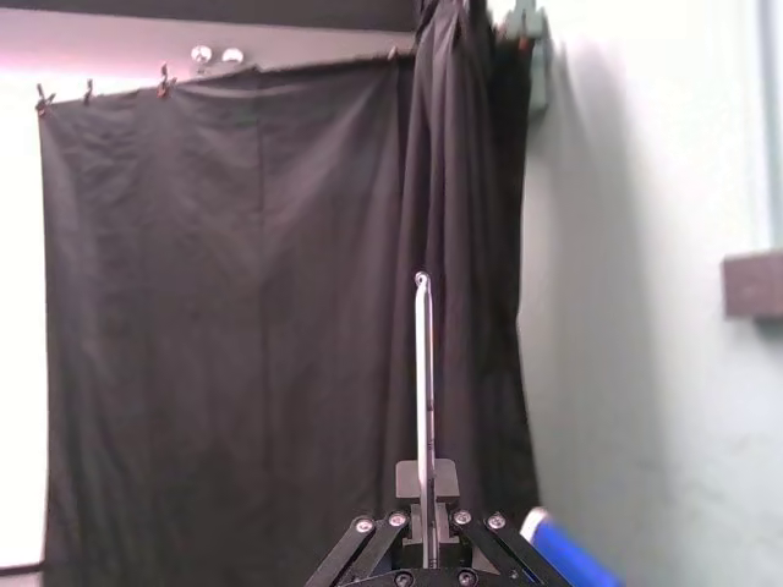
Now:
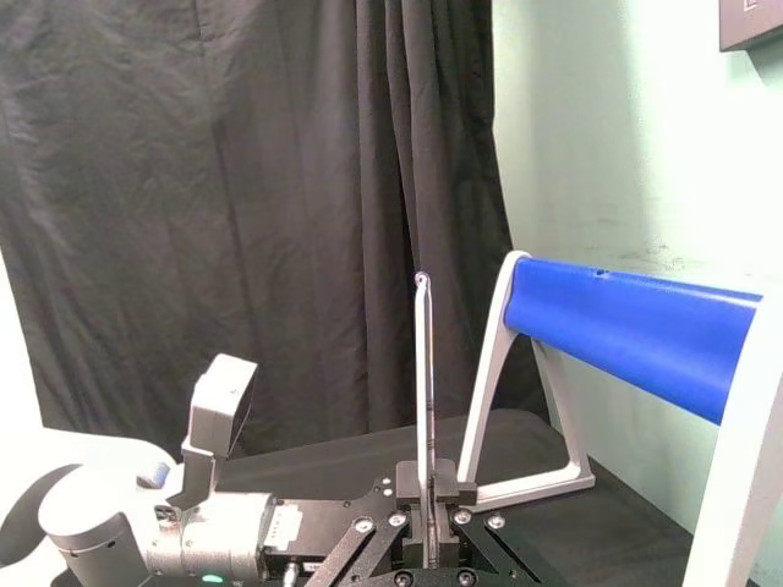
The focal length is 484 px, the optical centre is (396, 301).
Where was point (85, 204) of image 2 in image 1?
[133, 341]
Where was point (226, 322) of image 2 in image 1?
[245, 468]
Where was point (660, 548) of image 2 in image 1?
out of view
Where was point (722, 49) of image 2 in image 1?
[726, 319]
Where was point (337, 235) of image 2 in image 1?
[363, 400]
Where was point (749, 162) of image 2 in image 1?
[756, 418]
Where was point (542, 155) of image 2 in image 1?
[562, 343]
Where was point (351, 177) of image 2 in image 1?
[382, 348]
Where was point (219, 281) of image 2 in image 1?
[245, 428]
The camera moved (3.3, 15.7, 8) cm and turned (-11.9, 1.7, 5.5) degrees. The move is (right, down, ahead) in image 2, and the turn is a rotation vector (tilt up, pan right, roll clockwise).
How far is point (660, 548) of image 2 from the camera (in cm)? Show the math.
In image 1: out of view, so can't triangulate
Depth by eye: about 44.0 cm
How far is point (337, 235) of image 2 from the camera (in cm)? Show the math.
In image 1: (363, 400)
Lens distortion: small
Corrected for the turn = (363, 400) rotated by (11.9, -1.7, -5.5) degrees = (354, 302)
Shift in y = 302 - 235 = 67 px
Pixels from centre = 302 - 301 = 1 px
Depth = (focal length * move down - pixels from centre * move ahead) / shift = (484 * 15.7 - 1 * 8) / 67 = (7598.8 - 8) / 67 = 7590.8 / 67 = 113.3 cm
